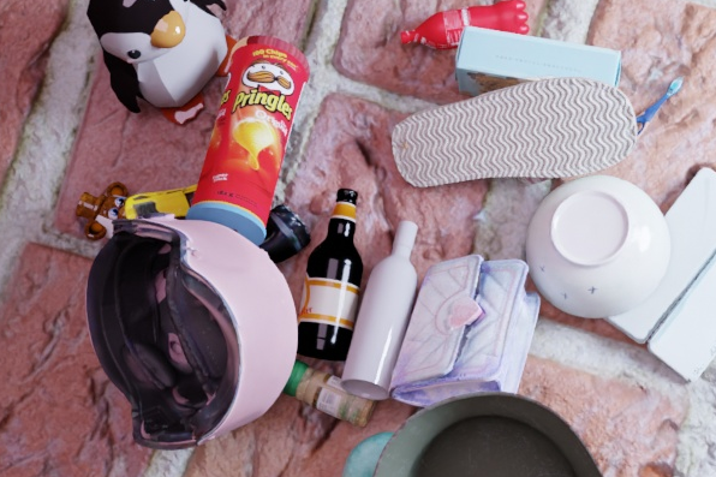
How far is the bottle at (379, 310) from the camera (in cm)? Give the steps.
Opposite edges: (409, 221), (360, 397)
True span ~ 19.1 cm
Span in the image = sqrt((409 - 360)**2 + (397 - 221)**2) = 183 px
Focal length ~ 1100 px
Depth = focal length * true span / span in the image = 1100 * 19.1 / 183 = 114.8 cm
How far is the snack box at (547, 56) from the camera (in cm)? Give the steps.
Opposite edges: (456, 57), (618, 84)
True span ~ 17.7 cm
Span in the image = sqrt((618 - 456)**2 + (84 - 57)**2) = 164 px
Depth = focal length * true span / span in the image = 1100 * 17.7 / 164 = 118.7 cm
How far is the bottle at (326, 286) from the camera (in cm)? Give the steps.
Opposite edges: (348, 188), (319, 360)
True span ~ 18.5 cm
Span in the image = sqrt((348 - 319)**2 + (360 - 188)**2) = 174 px
Depth = focal length * true span / span in the image = 1100 * 18.5 / 174 = 117.0 cm
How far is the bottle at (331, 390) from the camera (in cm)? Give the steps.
Opposite edges: (289, 375), (371, 415)
True span ~ 9.5 cm
Span in the image = sqrt((371 - 289)**2 + (415 - 375)**2) = 91 px
Depth = focal length * true span / span in the image = 1100 * 9.5 / 91 = 114.8 cm
